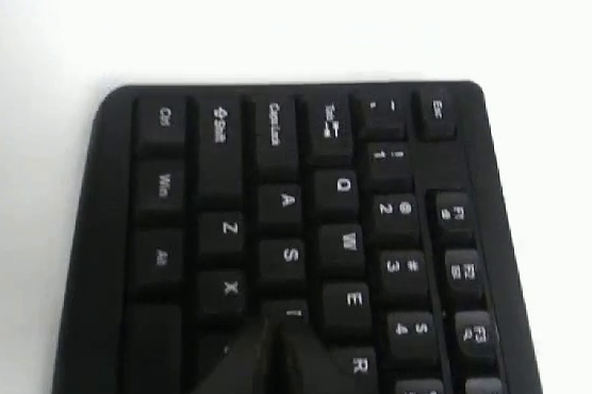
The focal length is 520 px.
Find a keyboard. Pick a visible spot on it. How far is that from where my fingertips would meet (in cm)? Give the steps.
Where the fingertips would meet: at (275, 381), depth ~ 12.0 cm
Keyboard: at (339, 208), depth ~ 17.2 cm
Forward = object depth - fingertip depth = 17.2 - 12.0 = 5.2 cm
Right of the fingertips ~ 2.1 cm
Down from the fingertips ~ -4.2 cm
Distance = sqrt(forward**2 + right**2 + down**2) = sqrt(5.2**2 + 2.1**2 + (-4.2)**2) = 7.0 cm
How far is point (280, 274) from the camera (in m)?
0.164
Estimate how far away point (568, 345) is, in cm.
18.3
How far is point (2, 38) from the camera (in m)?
0.207
